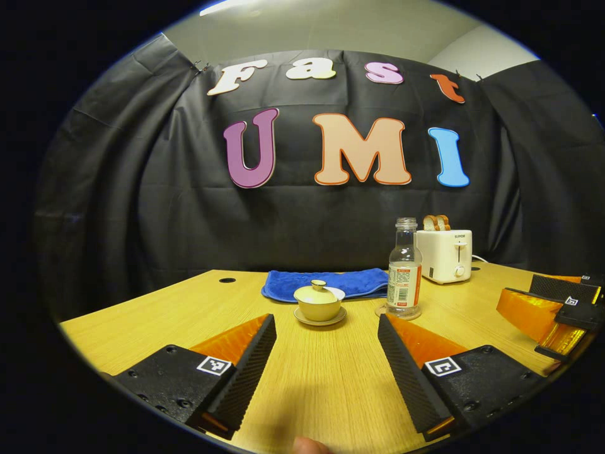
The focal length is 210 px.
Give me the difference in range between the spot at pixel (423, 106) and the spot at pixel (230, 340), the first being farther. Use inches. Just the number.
19.8
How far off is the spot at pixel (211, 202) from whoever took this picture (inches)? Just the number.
28.3
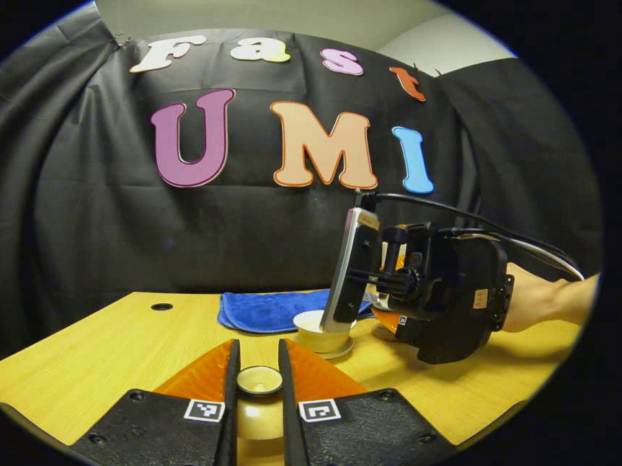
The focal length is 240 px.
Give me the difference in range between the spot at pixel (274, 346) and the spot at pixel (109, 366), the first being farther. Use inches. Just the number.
6.0
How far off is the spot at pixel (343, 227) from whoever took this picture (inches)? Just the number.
26.9
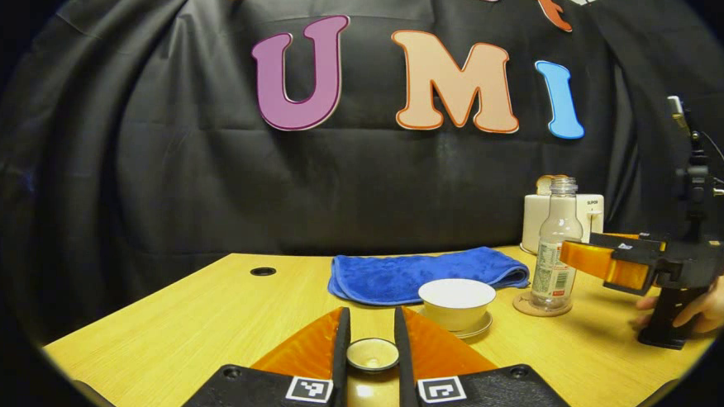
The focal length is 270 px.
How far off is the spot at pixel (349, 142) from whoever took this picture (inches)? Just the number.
23.3
